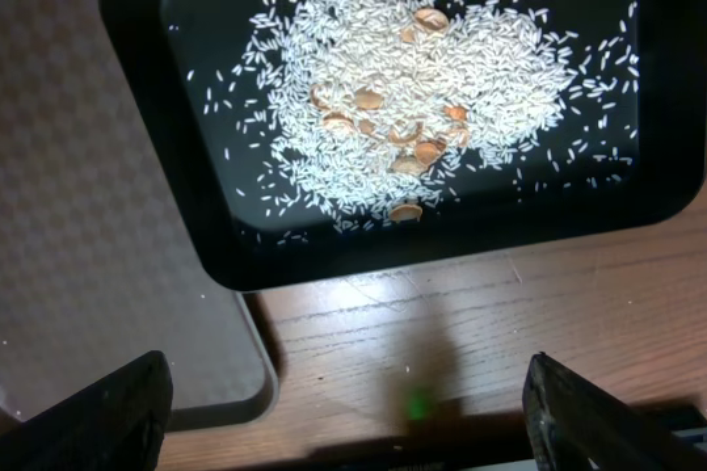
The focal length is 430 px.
The black tray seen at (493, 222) is positioned to the gripper's right.
Moving straight along its axis, the tool tip reaches the level of the black tray after 0.165 m.
